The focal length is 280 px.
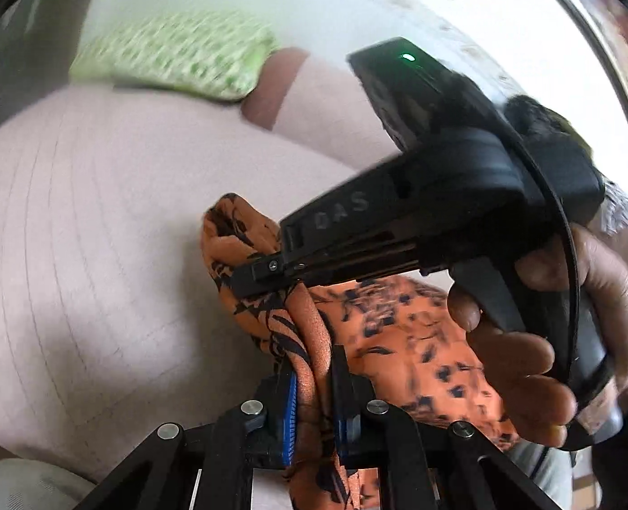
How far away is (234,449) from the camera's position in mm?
56

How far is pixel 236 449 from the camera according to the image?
5.6cm

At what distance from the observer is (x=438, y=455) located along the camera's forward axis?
0.056 m

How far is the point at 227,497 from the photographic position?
40 millimetres

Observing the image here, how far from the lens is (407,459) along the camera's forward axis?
5.0cm

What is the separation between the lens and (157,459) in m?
0.050
